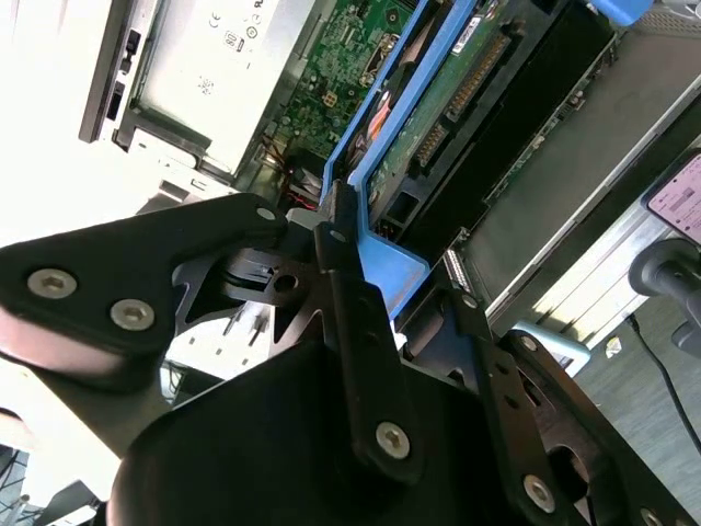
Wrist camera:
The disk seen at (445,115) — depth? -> 12.2cm
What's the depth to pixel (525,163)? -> 46.3cm
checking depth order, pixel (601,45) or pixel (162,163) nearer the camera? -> pixel (601,45)
